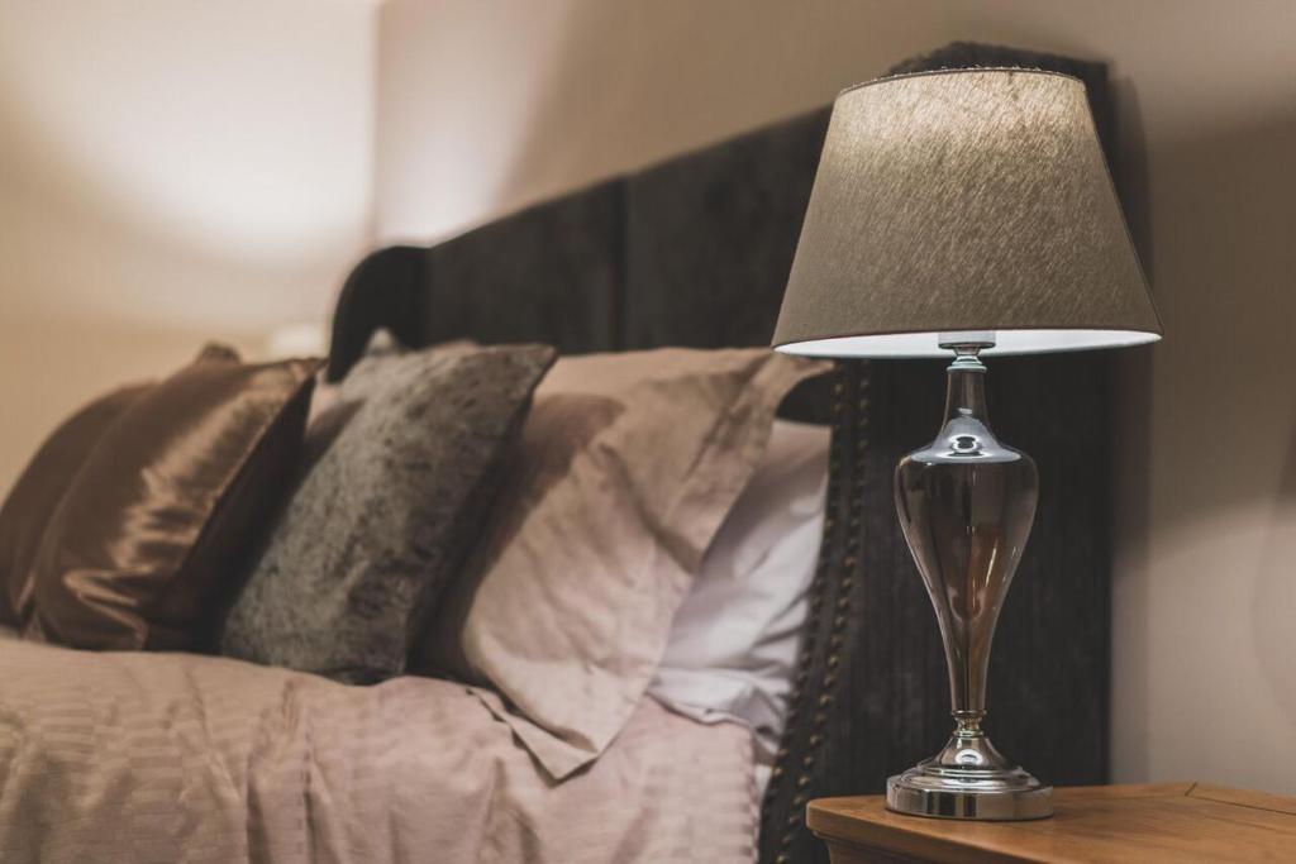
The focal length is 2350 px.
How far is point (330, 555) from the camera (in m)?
2.517
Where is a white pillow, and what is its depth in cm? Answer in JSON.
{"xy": [752, 596], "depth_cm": 244.4}
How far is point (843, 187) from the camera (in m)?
1.950
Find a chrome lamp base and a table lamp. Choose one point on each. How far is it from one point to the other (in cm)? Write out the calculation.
Chrome lamp base: at (968, 590), depth ≈ 197.7 cm
Table lamp: at (966, 286), depth ≈ 186.3 cm
Gap in the image plane ≈ 24.9 cm
Depth gap = 197.7 − 186.3 = 11.4 cm
Distance = √(gap in the image plane² + depth gap²) = √(24.9² + 11.4²) = 27.4 cm
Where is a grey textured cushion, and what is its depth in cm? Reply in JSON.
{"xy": [382, 509], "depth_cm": 248.8}
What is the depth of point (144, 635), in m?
2.620
